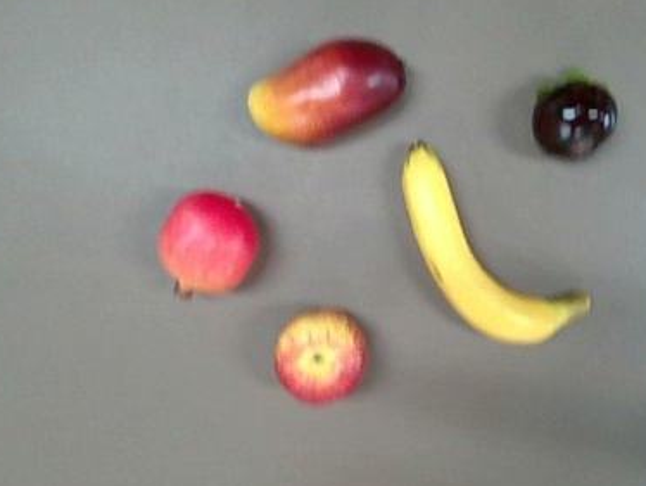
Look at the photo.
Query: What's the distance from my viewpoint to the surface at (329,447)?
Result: I'd say 57.4 cm.
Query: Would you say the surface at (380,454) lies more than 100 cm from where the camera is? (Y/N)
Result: N
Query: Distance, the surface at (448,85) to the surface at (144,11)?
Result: About 25.7 cm, straight-line.
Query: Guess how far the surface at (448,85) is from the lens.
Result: 54.9 cm, roughly.
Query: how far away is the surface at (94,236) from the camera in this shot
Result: 58.4 cm, roughly.
